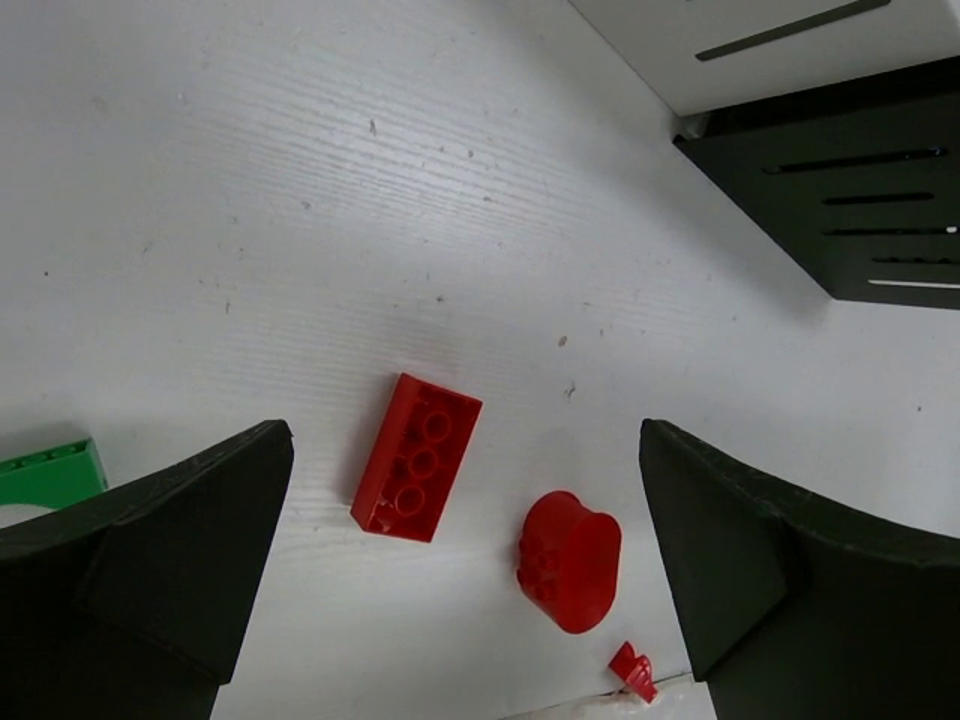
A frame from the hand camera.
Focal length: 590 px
In terms of the image's left and right, which way does the green lego located at <54, 479> go to reach the red lego located at <428, 423>?
=> Right.
Is the width of the red lego located at <428, 423> over 0.07 m? Write 1 for yes and 0 for no.
=> 0
